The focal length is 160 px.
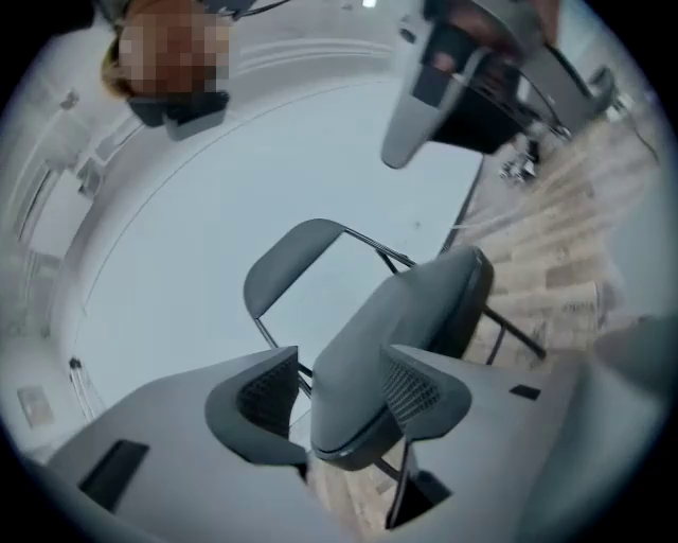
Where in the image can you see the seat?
(413, 307)

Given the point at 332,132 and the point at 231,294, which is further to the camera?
the point at 332,132

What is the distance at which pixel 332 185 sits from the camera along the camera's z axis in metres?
1.041

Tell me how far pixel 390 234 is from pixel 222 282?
1.088 metres

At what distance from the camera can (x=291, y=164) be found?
1020 mm

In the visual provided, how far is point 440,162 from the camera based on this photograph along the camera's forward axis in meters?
1.319

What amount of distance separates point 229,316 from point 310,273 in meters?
0.533

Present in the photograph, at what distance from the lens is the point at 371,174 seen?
3.676 feet

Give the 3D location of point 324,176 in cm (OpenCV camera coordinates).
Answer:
(-10.0, -66.5, 104.5)

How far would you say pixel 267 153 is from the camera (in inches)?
39.64

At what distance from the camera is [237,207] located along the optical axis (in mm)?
897

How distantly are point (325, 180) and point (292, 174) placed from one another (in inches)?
9.31

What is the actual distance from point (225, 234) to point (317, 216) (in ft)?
1.931

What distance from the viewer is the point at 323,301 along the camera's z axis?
887mm

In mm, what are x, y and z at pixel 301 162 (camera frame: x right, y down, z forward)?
(-275, -789, 1035)

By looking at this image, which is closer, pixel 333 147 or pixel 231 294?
pixel 231 294

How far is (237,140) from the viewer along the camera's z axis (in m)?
0.989
